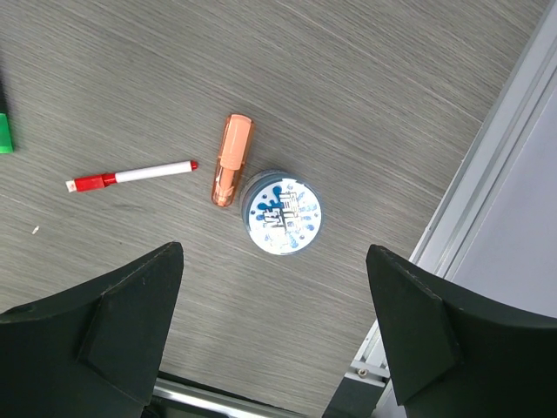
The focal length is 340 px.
1. How much further along its pointing direction must the tool tip go to reach the level of the blue-lidded pot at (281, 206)? In cm, please. Use a full sentence.
Depth-wise, along the approach, the blue-lidded pot lies in front of the fingers by 9.1 cm.
2. If the gripper moves 6.7 cm in the direction it points, is it still short of the red-capped white pen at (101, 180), or not? Write 1 for yes and 0 for no.
1
3. Tell me if the tool tip is pointed at the blue-lidded pot with no more than 4 cm of miss. Write 1 for yes and 0 for no.
0
4. You're trying to reach the red-capped white pen. Move left or right? Use a full sentence.
For alignment with the red-capped white pen, the direction of travel is left.
